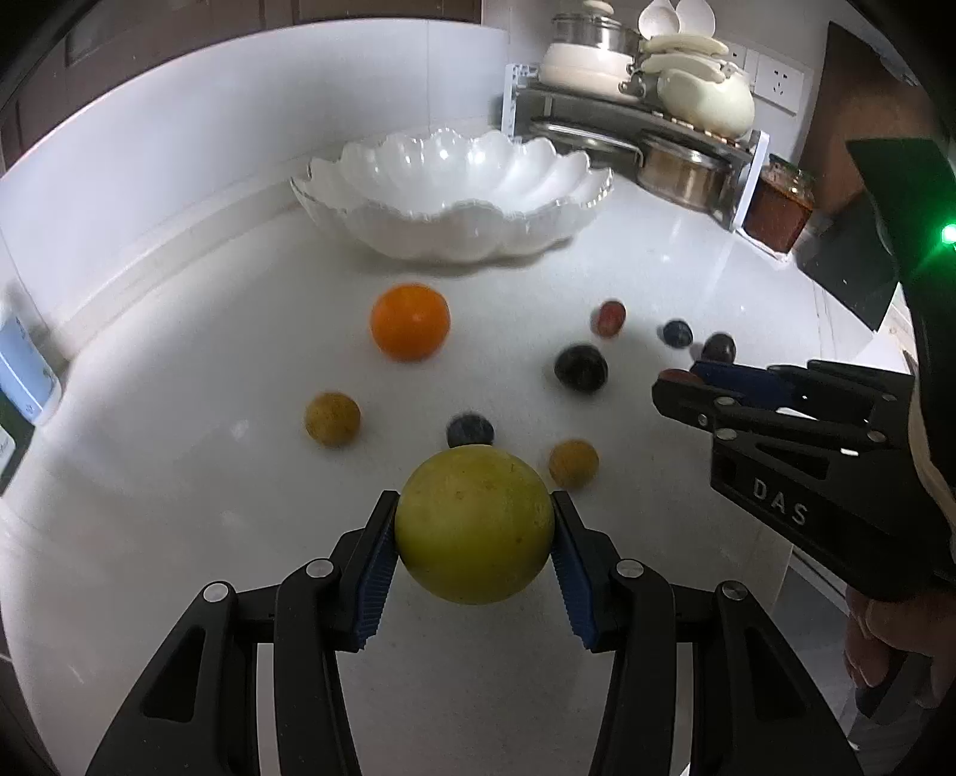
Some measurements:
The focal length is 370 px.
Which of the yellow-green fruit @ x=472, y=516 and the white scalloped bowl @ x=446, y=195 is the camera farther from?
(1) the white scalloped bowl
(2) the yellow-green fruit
1
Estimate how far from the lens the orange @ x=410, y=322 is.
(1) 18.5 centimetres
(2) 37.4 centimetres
1
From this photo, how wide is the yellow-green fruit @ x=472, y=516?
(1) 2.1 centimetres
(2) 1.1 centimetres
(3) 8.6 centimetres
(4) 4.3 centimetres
4
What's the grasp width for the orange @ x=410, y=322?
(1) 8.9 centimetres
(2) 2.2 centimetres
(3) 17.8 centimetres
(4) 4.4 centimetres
4
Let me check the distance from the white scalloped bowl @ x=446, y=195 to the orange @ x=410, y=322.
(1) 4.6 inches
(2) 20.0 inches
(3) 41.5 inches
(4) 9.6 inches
4
